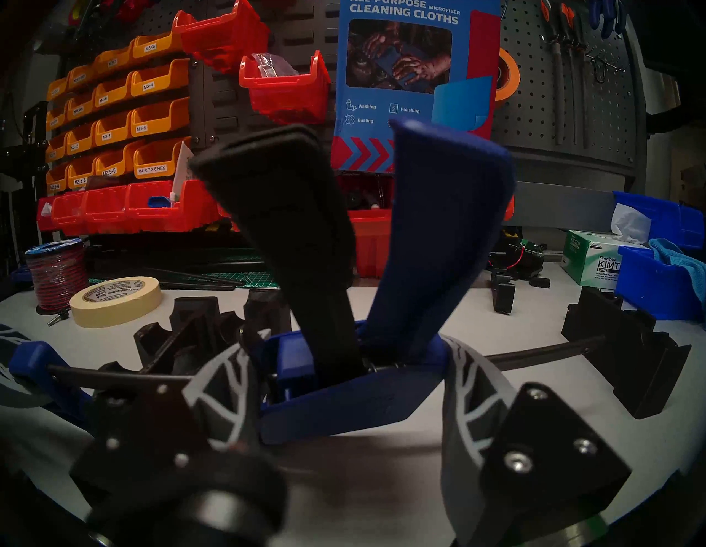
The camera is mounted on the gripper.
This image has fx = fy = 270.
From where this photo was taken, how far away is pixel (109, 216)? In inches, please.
Close to 14.2 in.
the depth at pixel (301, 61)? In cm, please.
Depth: 43.9 cm.
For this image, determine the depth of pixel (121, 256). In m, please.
Maybe 0.502 m.
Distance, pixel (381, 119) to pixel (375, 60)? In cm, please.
Straight line: 6.2 cm.
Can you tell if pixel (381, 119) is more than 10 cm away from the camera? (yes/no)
Yes.
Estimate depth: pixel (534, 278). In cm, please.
Depth: 39.8 cm.
